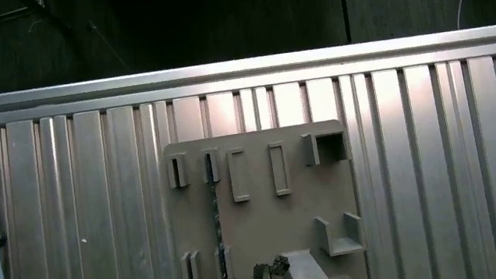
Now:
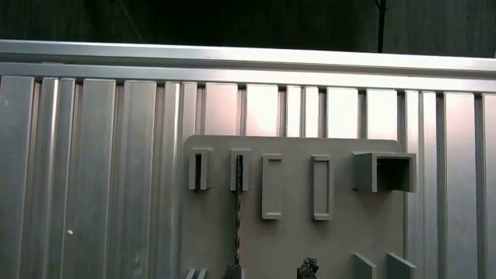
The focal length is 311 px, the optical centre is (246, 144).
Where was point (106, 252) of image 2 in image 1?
[115, 251]
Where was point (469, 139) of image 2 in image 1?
[398, 107]
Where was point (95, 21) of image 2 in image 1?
[77, 53]
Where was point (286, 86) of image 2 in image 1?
[238, 90]
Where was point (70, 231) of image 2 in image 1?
[84, 240]
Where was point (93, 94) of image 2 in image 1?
[83, 125]
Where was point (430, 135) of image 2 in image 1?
[365, 109]
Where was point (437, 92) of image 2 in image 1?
[364, 73]
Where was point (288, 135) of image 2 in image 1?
[246, 130]
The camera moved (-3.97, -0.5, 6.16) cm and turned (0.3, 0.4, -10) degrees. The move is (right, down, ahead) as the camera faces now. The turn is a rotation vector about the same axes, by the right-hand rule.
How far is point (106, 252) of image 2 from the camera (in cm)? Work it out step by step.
Match in image 1: (115, 251)
Lens distortion: small
Without the rotation = (115, 251) rotated by (-0.3, -0.4, 10) degrees = (95, 228)
Shift in y = 228 − 252 = -24 px
Pixels from centre = 228 − 144 = 84 px
Depth = (focal length × move down − pixels from centre × move ahead) ÷ shift = (311 × (-0.5) − 84 × 6.16) ÷ (-24) = (-155.5 − 517.44) ÷ (-24) = -672.94 ÷ (-24) = 28.0 cm
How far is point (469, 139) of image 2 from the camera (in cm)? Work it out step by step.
Match in image 1: (398, 107)
Lens distortion: small
Without the rotation = (398, 107) rotated by (-0.3, -0.4, 10) degrees = (399, 135)
Shift in x = 399 − 469 = -70 px
Pixels from centre = 399 − 246 = 153 px
Depth = (focal length × move right − pixels from centre × move ahead) ÷ shift = (311 × (-3.97) − 153 × 6.16) ÷ (-70) = (-1234.67 − 942.48) ÷ (-70) = -2177.15 ÷ (-70) = 31.1 cm
